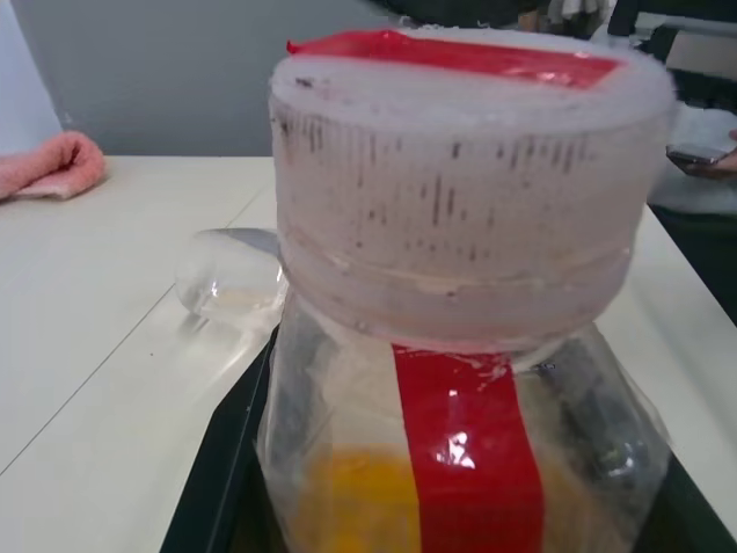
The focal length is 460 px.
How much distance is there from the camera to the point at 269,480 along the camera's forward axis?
0.203 feet

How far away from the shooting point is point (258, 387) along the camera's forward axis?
7.1 cm

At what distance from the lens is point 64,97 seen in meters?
0.686

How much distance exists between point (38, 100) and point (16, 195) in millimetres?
224

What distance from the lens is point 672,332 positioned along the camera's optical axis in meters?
0.292

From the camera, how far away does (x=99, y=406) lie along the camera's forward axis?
260 mm

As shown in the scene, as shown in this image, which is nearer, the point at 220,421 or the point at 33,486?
the point at 220,421

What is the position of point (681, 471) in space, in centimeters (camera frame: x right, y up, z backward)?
(4.6, -2.9, -6.6)

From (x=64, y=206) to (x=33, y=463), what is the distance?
1.279 feet

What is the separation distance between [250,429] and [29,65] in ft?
2.685

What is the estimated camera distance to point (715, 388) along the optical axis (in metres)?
0.252

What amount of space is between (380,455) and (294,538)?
1.6 centimetres

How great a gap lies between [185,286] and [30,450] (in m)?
0.121

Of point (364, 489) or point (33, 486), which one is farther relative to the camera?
point (33, 486)

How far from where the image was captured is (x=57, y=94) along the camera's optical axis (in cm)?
68.2

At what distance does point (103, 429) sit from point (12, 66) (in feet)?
2.100

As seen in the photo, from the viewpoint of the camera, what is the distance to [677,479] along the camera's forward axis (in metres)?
0.064

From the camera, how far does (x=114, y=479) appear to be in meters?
0.221

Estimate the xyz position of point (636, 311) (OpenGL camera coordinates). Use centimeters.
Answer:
(18.2, -2.4, -30.6)

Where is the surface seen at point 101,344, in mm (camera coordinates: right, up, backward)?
(-180, -46, -305)
